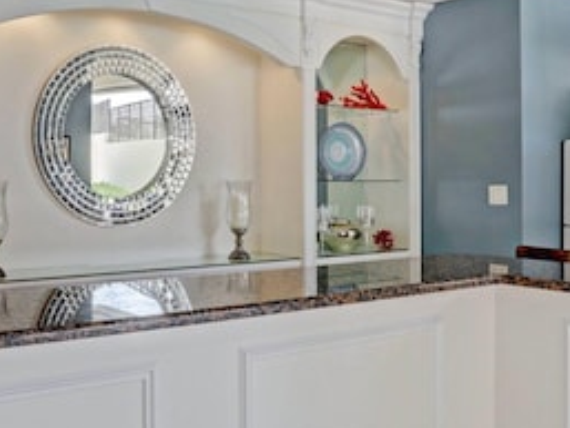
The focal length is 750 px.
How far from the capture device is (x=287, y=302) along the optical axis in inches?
80.9

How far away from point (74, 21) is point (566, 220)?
3247 millimetres

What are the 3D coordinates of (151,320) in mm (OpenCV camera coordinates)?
(-321, 253, 1773)

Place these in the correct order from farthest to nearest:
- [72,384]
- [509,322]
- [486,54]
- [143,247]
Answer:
1. [486,54]
2. [143,247]
3. [509,322]
4. [72,384]

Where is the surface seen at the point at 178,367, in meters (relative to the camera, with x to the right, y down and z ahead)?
(-0.27, 0.38, 1.89)

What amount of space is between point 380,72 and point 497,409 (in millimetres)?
2994

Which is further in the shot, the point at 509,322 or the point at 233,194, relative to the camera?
the point at 233,194

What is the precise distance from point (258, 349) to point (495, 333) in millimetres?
1041

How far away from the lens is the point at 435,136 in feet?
17.3

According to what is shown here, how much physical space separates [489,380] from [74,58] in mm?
2483

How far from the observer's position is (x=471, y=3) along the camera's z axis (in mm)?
4932

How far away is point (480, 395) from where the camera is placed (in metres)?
2.72

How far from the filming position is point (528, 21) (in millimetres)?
4750

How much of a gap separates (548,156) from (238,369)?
3.50 meters

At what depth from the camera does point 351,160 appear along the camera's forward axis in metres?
4.98

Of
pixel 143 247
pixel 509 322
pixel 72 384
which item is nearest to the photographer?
pixel 72 384

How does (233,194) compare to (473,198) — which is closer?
(233,194)

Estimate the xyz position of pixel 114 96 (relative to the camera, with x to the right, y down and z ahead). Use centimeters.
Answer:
(-93, -64, 396)

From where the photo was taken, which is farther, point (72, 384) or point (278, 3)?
point (278, 3)

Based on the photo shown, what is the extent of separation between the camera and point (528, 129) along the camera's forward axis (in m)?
4.81

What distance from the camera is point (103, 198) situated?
390 centimetres

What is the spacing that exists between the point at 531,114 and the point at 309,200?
1481mm

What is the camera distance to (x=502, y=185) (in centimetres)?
491
